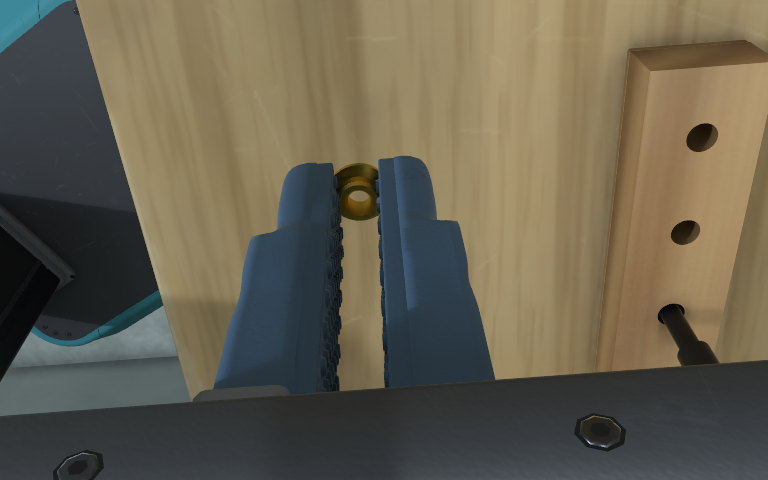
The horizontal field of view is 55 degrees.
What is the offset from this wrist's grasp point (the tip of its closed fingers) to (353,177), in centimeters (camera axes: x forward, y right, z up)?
(-0.2, -0.1, 0.5)

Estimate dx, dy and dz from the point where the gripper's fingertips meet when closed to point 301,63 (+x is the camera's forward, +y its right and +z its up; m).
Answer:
(0.134, -0.028, 0.063)

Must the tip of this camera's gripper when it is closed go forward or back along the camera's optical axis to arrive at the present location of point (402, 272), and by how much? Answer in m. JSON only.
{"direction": "back", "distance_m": 0.044}

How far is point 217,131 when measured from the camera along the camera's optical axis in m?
0.31

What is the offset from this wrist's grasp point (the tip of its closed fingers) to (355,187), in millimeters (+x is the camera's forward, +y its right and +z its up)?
(-5, -1, 2)

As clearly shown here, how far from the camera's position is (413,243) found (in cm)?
12.5

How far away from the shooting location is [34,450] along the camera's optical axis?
0.07 meters

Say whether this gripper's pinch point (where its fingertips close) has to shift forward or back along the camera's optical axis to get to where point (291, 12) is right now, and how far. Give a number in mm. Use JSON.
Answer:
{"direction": "forward", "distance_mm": 123}

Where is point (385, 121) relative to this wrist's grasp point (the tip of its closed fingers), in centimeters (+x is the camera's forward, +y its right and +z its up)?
(14.8, 0.6, 4.1)

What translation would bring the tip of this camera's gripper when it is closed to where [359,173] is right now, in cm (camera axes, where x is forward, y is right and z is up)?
(-0.2, 0.0, 0.6)

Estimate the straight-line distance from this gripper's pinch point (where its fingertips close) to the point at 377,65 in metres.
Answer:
0.15

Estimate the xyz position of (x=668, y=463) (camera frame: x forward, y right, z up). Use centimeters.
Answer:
(6.7, 2.6, -2.0)

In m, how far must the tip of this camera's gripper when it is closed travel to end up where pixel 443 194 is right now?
0.17

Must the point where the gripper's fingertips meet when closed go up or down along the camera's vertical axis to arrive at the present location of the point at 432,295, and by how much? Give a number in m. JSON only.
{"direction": "down", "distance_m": 0.017}

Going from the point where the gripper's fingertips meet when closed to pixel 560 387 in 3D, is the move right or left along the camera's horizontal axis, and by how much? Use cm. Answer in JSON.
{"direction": "right", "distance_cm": 2.4}

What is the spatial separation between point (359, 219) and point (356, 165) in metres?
0.01

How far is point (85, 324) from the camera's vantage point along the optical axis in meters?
1.03

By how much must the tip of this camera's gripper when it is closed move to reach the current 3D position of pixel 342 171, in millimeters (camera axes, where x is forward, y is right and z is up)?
(-2, -4, 6)
